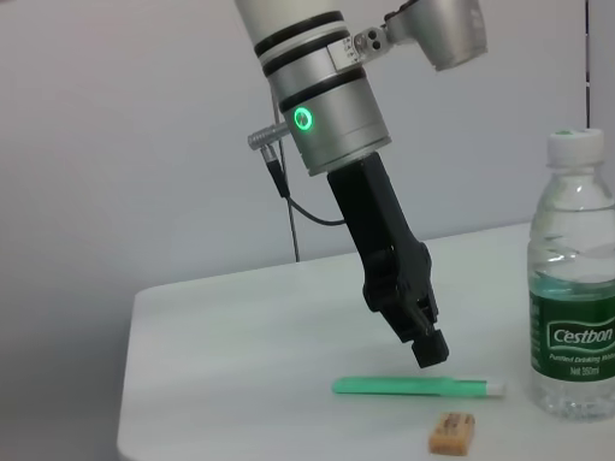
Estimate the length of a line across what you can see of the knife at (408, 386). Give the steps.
True size ≈ 12.7 cm
Endpoints: (332, 386), (506, 386)
Apparent size = 506 - 332 = 174 px
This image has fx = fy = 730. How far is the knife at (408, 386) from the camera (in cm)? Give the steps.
Distance from the camera = focal length × true size / apparent size = 730 × 12.7 / 174 = 53.3 cm
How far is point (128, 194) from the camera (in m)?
0.834
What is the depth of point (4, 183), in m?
0.796
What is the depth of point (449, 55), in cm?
40.2
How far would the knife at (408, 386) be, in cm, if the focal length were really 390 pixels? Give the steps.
Distance from the camera = focal length × true size / apparent size = 390 × 12.7 / 174 = 28.5 cm
